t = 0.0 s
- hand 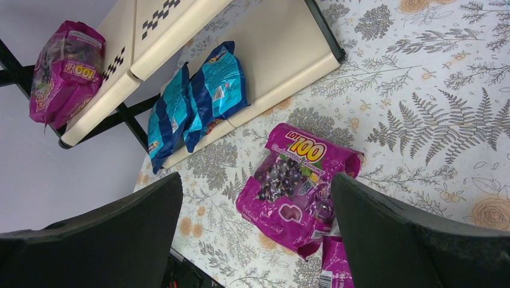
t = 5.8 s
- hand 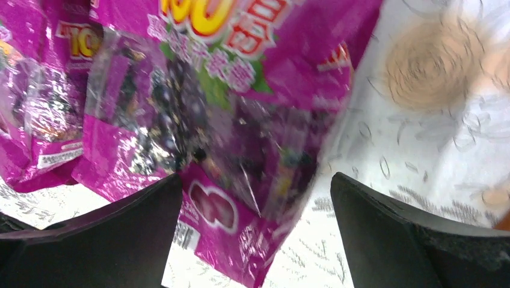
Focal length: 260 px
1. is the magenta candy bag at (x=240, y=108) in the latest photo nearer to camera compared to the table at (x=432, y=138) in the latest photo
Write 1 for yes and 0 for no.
1
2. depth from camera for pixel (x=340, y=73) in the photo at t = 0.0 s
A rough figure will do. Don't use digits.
Forty-three centimetres
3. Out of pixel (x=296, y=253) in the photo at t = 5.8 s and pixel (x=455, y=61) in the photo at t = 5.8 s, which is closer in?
Pixel (x=455, y=61) in the photo at t = 5.8 s
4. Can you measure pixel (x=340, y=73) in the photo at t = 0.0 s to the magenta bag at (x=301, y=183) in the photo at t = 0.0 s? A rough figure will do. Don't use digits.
Twenty centimetres
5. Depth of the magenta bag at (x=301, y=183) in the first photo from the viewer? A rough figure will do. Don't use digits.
Thirty-five centimetres
